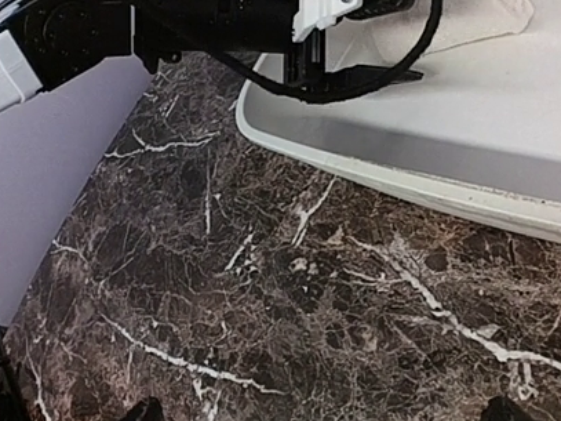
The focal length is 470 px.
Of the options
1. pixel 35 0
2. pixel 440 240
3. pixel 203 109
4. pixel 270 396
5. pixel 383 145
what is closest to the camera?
pixel 35 0

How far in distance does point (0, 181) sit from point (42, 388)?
34.1 cm

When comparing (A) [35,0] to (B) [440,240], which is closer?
(A) [35,0]

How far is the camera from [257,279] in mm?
378

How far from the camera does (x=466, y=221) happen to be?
28.6 centimetres

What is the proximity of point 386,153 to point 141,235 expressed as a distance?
0.305 meters

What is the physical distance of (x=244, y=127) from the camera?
0.347 meters

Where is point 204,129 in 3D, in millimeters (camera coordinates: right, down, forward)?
(-91, -96, 551)

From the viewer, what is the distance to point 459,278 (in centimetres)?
27.1

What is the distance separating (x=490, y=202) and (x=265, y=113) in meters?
0.222

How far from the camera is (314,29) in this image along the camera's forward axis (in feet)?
0.947

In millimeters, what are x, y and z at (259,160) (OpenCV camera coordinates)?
(-20, -48, 452)

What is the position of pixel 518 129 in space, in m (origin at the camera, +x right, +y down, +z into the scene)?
(0.160, -0.054, 0.286)

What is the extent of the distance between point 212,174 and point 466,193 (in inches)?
12.95

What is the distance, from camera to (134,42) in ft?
0.909

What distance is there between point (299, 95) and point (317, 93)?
13 millimetres

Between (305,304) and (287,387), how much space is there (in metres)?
0.061

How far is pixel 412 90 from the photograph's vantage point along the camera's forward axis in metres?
0.363

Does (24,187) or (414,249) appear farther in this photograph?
(24,187)

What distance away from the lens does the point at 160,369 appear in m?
0.400

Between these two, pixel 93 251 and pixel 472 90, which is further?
pixel 93 251

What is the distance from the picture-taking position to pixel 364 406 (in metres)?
0.270

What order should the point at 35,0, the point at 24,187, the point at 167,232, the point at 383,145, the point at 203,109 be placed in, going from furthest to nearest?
the point at 24,187
the point at 203,109
the point at 167,232
the point at 383,145
the point at 35,0
